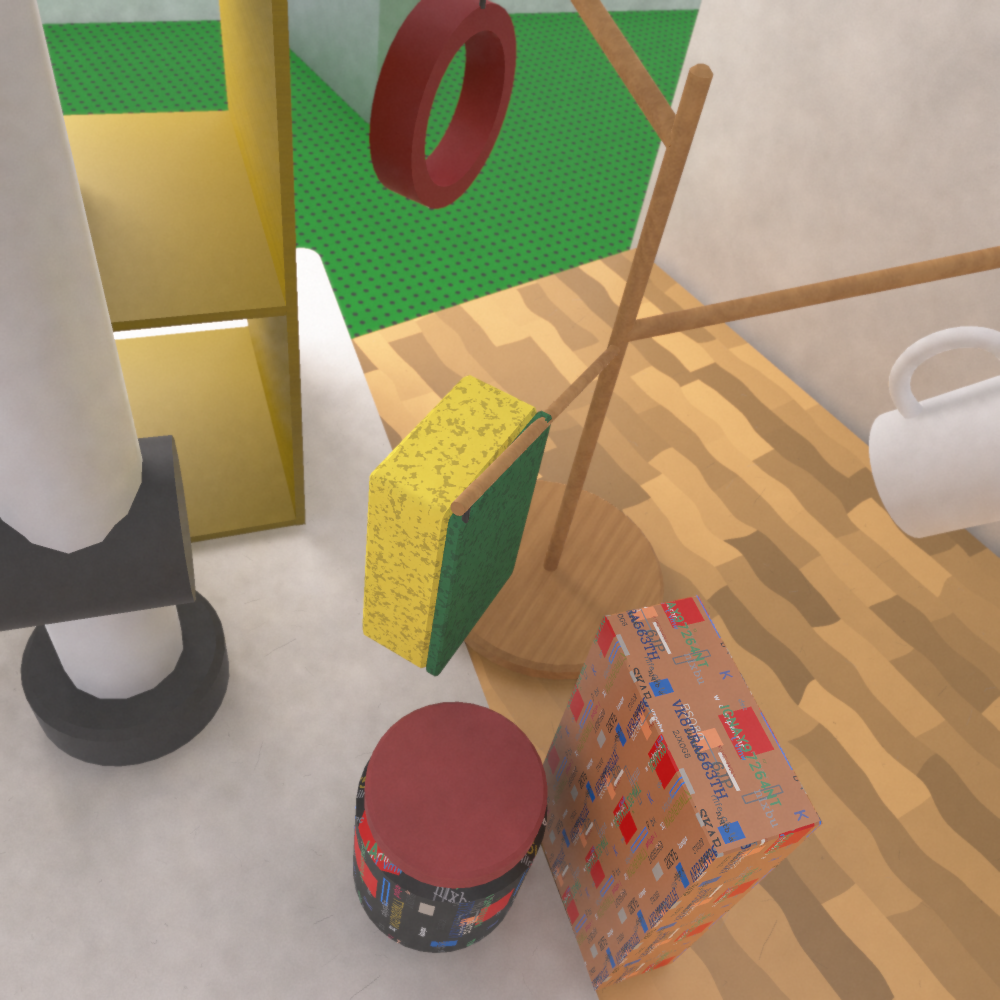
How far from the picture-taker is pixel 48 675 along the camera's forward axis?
0.44 metres

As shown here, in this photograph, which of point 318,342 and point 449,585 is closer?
point 449,585

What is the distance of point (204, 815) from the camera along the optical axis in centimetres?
44.0

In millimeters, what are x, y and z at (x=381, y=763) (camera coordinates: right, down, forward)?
(-47, 105, 366)

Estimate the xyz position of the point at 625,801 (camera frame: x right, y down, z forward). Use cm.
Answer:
(4.7, 11.3, 34.4)

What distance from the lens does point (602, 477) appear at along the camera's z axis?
2.038 ft

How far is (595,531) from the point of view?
1.869 ft

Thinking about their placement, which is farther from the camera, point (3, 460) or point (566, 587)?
point (566, 587)

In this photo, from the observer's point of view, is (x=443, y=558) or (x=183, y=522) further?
(x=183, y=522)

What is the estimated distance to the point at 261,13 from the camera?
0.36 meters

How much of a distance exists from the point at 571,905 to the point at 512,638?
143 millimetres

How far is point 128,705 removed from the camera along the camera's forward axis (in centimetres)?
43.3

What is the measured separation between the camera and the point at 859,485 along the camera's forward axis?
0.65 meters

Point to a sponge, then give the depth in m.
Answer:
(433, 545), 0.326 m

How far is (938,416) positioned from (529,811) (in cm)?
27.7

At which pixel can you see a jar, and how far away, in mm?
[447,825], 353 mm

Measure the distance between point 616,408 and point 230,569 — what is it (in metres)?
0.30

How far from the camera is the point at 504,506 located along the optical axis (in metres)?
0.35

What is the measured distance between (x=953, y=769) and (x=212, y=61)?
254.1 centimetres
